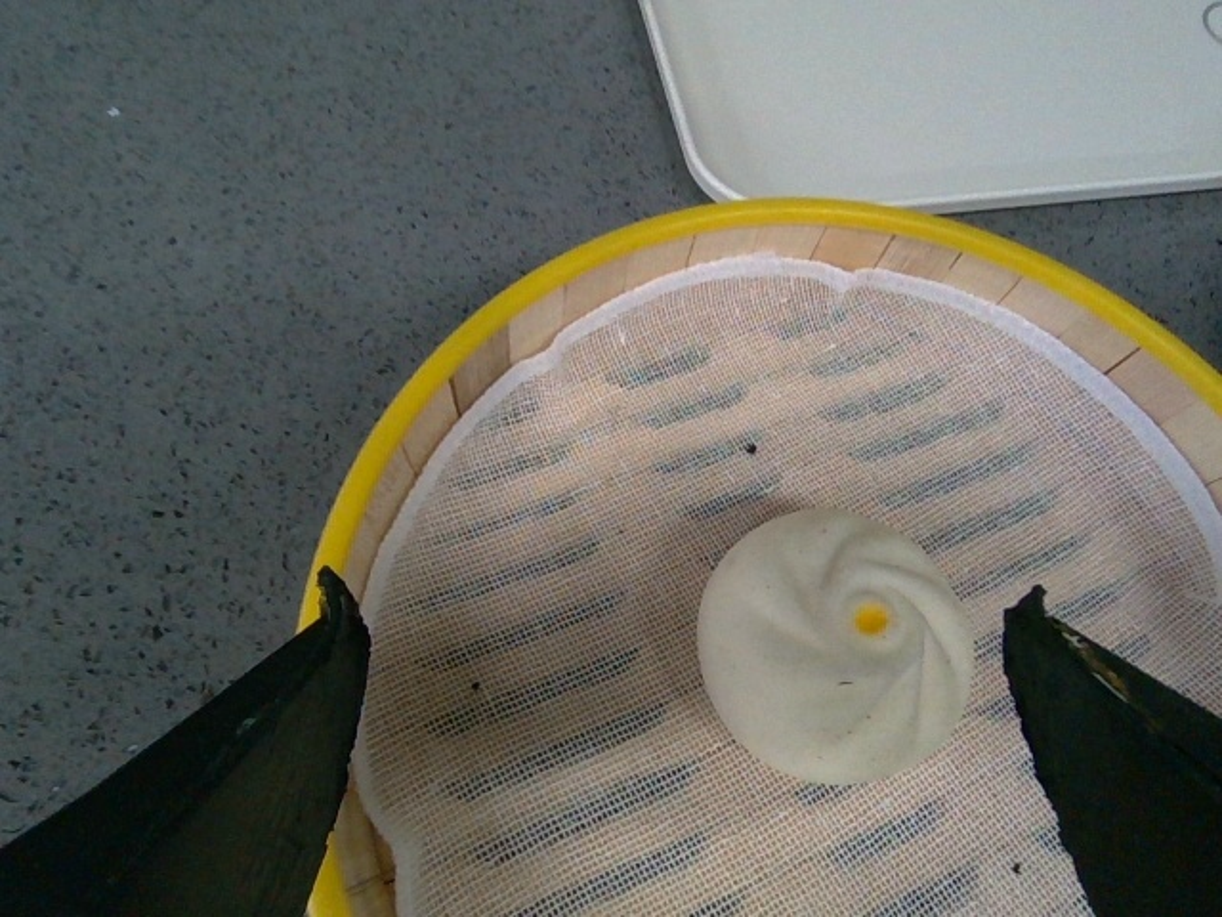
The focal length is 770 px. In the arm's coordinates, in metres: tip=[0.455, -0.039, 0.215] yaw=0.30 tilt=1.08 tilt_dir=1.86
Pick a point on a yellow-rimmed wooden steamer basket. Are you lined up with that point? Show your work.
Yellow-rimmed wooden steamer basket: at (1173, 386)
Going straight down, the gripper lands at: (637, 743)
Gap right in the image: about 0.124 m
Gap up in the image: about 0.077 m
Image right, in the arm's axes = (cos(yaw), sin(yaw)) = (cos(0.30), sin(0.30)) = (0.955, 0.296)
Image up, in the arm's axes = (-sin(yaw), cos(yaw)) = (-0.296, 0.955)
Move = gap right * image right + gap up * image up = 0.124 * (0.955, 0.296) + 0.077 * (-0.296, 0.955) = (0.096, 0.110) m
Target = tip + move = (0.455, -0.039) + (0.096, 0.110) = (0.551, 0.071) m
Distance to move = sqrt(0.096^2 + 0.110^2) = 0.146 m
Lined up (within 0.02 m)? 0.146 >= 0.02, so no
